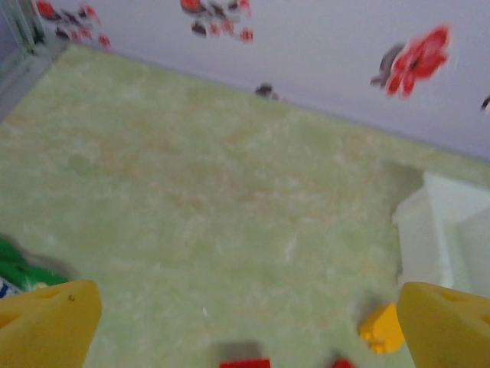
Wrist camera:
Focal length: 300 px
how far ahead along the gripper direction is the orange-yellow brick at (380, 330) 0.129 m
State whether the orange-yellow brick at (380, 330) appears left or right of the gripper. right
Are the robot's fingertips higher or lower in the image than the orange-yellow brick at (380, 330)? higher
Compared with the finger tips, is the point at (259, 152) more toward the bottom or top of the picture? top
